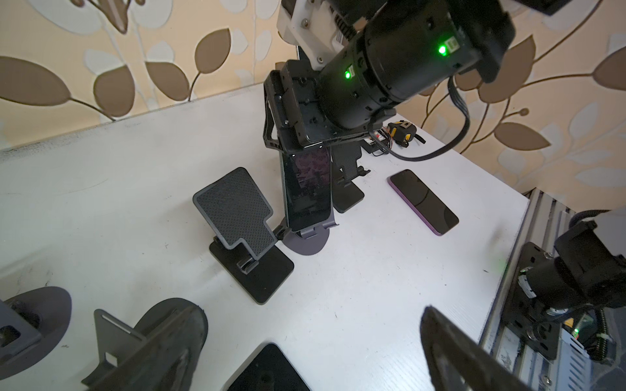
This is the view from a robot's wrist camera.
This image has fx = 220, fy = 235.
Query: depth of the black stand at (x=237, y=209)
a. 78 mm
b. 248 mm
c. 139 mm
d. 44 mm
Result: b. 248 mm
Query: Check: the purple-edged phone at (x=423, y=203) nearer than 700 mm to camera?
a. No
b. Yes
Result: b. Yes
Query: How far away from the viewer does the phone stand at (x=313, y=233) sit?
a. 153 mm
b. 107 mm
c. 219 mm
d. 314 mm
Result: d. 314 mm
Query: Which one is farther, camera-wise: the spot at pixel (x=292, y=297) or the spot at pixel (x=123, y=343)?
a. the spot at pixel (x=123, y=343)
b. the spot at pixel (x=292, y=297)
Result: b. the spot at pixel (x=292, y=297)
Query: Compute the depth of the spot at pixel (x=431, y=348) in camera coordinates.
a. 86 mm
b. 152 mm
c. 48 mm
d. 269 mm
Result: a. 86 mm
Query: Estimate the distance from the camera to the spot at pixel (x=406, y=263).
a. 709 mm
b. 367 mm
Result: b. 367 mm
Query: what is distance of the spot at pixel (x=223, y=355) to the camera
a. 422 mm
b. 701 mm
c. 254 mm
d. 1165 mm
Result: c. 254 mm
